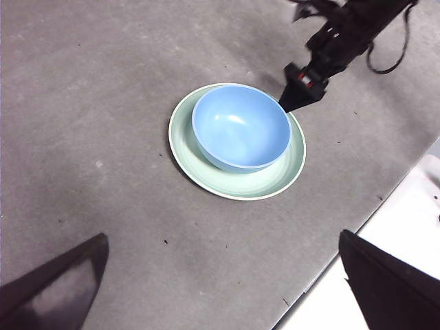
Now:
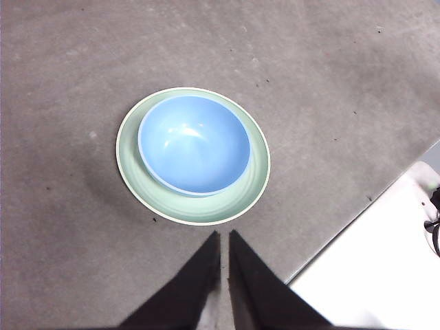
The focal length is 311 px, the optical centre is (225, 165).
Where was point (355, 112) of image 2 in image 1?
[355, 112]
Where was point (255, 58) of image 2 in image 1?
[250, 71]
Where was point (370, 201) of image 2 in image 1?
[381, 200]
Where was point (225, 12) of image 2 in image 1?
[216, 31]
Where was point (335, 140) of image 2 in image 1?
[339, 143]
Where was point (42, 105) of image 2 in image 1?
[48, 141]
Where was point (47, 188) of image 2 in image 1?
[59, 221]
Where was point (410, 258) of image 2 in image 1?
[429, 255]
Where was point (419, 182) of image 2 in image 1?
[430, 175]
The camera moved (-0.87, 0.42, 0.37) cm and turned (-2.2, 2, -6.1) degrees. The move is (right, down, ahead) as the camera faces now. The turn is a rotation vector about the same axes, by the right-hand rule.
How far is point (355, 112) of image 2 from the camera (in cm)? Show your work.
Match in image 1: (355, 112)
Lens distortion: small
With the camera's turn undone = (355, 112) rotated by (2.2, -2, 6.1) degrees = (349, 114)
Shift in x = 349 - 355 = -6 px, too small to triangulate
Estimated depth ≈ 55.5 cm
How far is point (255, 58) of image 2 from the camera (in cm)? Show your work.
Match in image 1: (250, 71)
Lens distortion: small
With the camera's turn undone = (250, 71) rotated by (2.2, -2, 6.1) degrees = (250, 61)
Shift in x = 250 - 255 = -5 px, too small to triangulate
Estimated depth ≈ 54.5 cm
